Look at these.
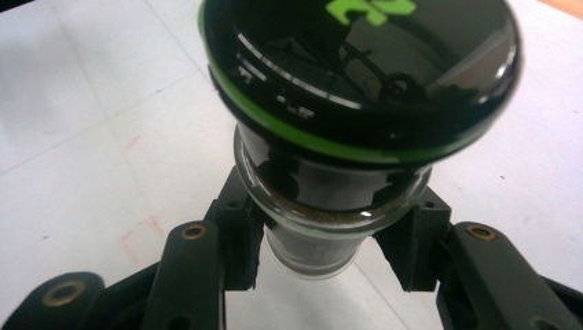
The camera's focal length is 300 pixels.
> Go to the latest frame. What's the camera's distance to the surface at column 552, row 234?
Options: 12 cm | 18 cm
18 cm
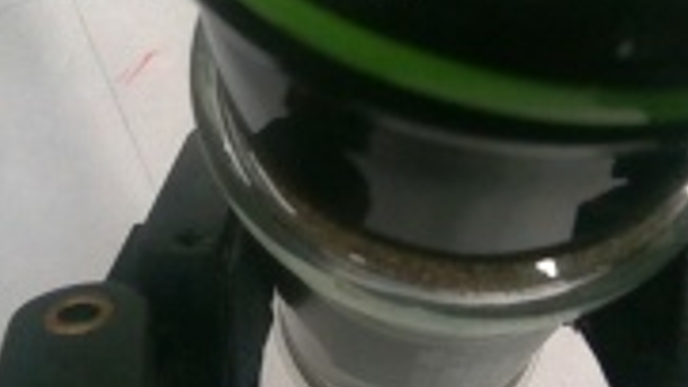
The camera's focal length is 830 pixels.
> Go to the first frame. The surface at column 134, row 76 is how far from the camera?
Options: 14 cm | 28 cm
28 cm
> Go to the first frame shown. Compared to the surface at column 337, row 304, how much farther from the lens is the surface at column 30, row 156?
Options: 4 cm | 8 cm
8 cm
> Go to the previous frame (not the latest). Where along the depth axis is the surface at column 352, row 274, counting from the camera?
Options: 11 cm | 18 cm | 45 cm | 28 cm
18 cm
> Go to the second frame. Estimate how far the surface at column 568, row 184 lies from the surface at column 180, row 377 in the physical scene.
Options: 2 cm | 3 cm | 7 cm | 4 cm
4 cm
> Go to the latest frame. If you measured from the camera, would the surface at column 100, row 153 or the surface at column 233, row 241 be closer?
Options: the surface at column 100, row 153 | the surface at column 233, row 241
the surface at column 233, row 241
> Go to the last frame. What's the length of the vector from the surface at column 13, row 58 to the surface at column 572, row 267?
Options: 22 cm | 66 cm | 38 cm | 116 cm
22 cm
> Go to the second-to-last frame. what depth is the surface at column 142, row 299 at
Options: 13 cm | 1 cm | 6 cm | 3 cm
6 cm
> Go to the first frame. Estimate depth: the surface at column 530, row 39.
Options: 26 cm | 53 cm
26 cm
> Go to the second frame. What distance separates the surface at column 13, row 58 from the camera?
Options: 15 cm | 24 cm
24 cm
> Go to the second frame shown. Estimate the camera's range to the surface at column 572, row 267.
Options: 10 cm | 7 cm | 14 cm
7 cm
